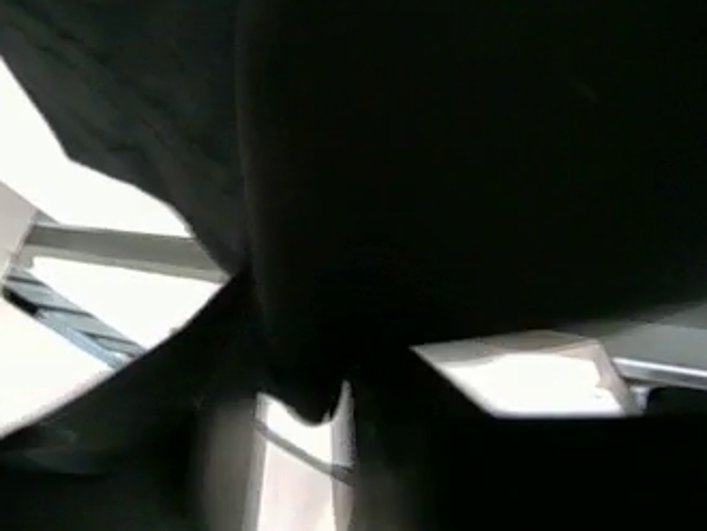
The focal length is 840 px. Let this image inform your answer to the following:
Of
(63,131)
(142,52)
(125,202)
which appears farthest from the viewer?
(125,202)

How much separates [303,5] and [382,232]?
0.041m

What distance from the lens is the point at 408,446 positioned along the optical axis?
3.7cm

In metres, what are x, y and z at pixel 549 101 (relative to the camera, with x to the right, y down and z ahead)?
(0.025, -0.021, 0.108)

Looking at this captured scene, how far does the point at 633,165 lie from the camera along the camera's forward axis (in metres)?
0.115

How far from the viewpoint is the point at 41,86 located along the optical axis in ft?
0.534

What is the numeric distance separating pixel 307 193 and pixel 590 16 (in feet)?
0.173

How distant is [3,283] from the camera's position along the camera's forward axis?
12.34 inches

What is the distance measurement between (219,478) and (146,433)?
0.052 ft

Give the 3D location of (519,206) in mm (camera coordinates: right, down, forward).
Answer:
(25, -9, 126)

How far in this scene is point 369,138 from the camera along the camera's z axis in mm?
120

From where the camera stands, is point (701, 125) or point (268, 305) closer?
point (701, 125)

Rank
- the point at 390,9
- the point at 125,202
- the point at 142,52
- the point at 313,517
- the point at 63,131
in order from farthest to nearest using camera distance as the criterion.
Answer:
the point at 313,517, the point at 125,202, the point at 63,131, the point at 142,52, the point at 390,9

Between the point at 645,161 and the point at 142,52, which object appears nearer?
the point at 645,161

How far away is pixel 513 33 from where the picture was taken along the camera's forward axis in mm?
100

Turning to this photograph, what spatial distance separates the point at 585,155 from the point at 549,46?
2.0 centimetres

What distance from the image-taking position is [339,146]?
123 millimetres

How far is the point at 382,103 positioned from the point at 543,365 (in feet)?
0.347

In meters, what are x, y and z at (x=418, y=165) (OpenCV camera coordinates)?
(0.010, -0.015, 0.122)

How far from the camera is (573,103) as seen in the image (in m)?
0.107

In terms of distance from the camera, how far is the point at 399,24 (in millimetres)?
104

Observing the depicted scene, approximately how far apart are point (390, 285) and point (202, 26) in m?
0.052

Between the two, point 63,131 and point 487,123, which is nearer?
point 487,123
